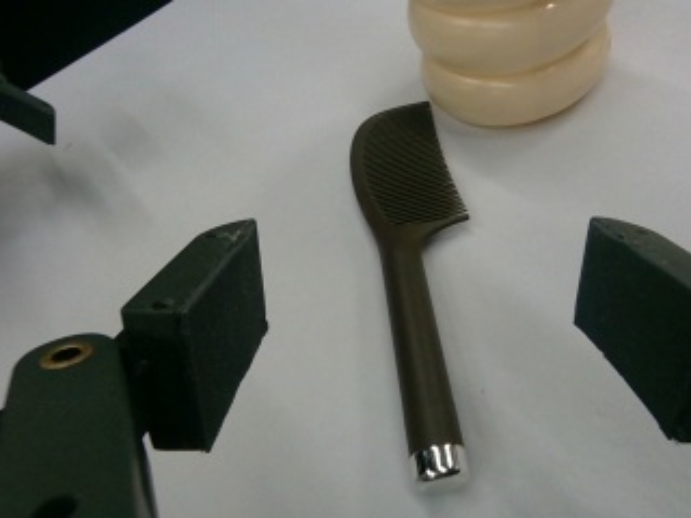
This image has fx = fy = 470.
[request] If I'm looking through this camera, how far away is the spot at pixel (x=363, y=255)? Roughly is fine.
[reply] The spot at pixel (x=363, y=255) sits about 23 cm away.
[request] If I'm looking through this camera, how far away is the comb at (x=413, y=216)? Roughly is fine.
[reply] The comb at (x=413, y=216) sits about 23 cm away.
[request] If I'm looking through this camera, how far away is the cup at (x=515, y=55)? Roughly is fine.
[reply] The cup at (x=515, y=55) sits about 21 cm away.
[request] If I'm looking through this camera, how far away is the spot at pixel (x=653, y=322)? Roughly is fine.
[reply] The spot at pixel (x=653, y=322) sits about 8 cm away.
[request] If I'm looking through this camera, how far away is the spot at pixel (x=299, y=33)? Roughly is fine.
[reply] The spot at pixel (x=299, y=33) sits about 39 cm away.
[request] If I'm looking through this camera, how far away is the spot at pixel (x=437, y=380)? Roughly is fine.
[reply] The spot at pixel (x=437, y=380) sits about 16 cm away.
